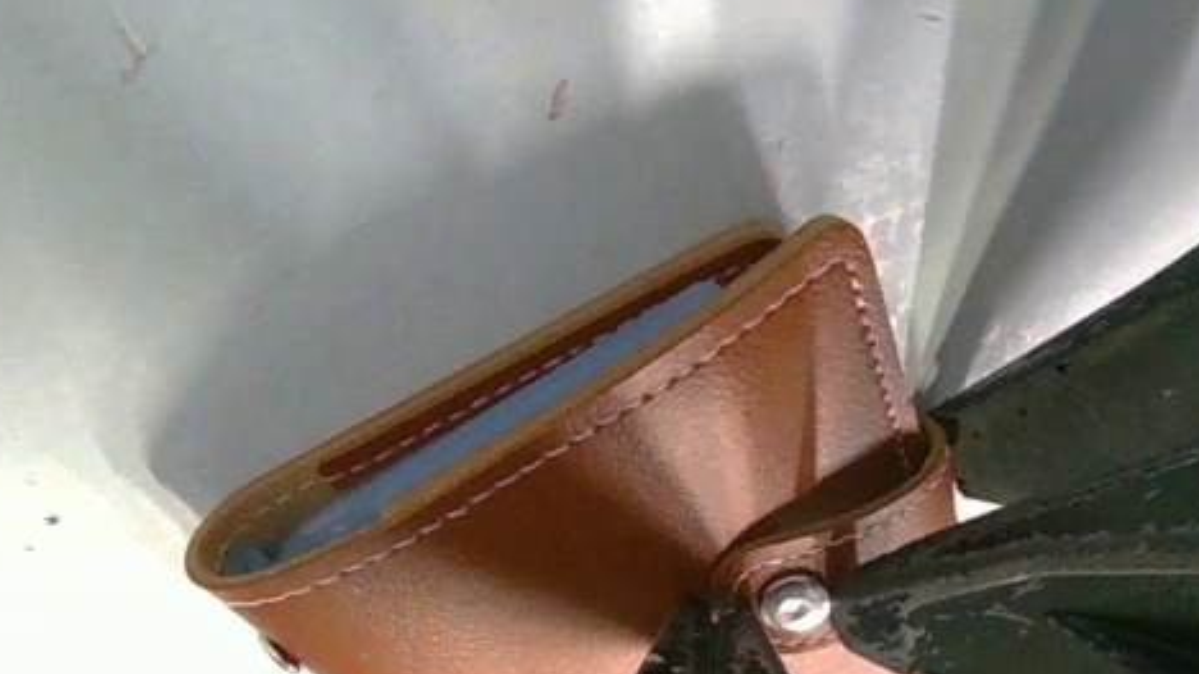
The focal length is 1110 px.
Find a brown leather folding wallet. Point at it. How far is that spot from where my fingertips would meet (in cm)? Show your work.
Where the fingertips would meet: pixel (716, 632), depth ~ 14.9 cm
Brown leather folding wallet: pixel (685, 452), depth ~ 12.6 cm
Forward = object depth - fingertip depth = 12.6 - 14.9 = -2.3 cm
Right of the fingertips ~ -0.3 cm
Down from the fingertips ~ -2.3 cm
Straight-line distance = sqrt(forward**2 + right**2 + down**2) = sqrt((-2.3)**2 + (-0.3)**2 + (-2.3)**2) = 3.3 cm
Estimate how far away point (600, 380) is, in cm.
11.6
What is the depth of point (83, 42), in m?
0.085
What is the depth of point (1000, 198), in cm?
13.9
